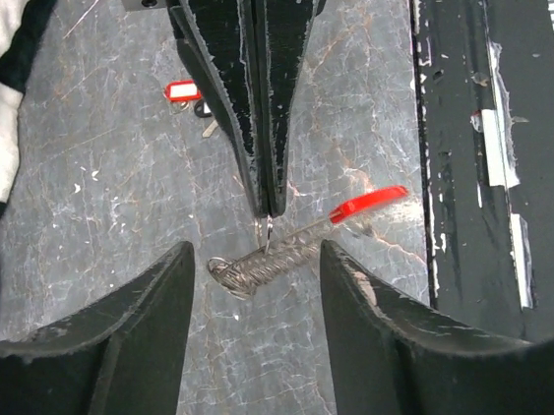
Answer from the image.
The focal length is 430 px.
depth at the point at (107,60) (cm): 48.8
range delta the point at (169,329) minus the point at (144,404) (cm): 2.2
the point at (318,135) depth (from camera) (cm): 40.2
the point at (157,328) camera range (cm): 9.5
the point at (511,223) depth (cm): 34.0
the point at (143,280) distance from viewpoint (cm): 10.7
